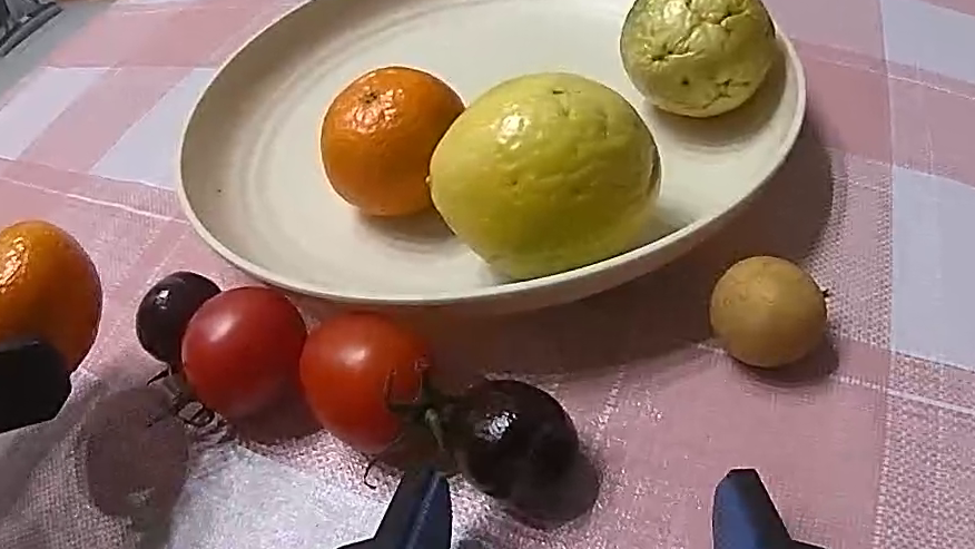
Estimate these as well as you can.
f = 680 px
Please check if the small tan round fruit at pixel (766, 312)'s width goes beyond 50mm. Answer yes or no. No.
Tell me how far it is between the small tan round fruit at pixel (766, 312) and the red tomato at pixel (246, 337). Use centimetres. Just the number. 11.3
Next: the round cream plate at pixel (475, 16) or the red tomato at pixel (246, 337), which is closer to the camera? red tomato
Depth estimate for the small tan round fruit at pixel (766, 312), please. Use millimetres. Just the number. 142
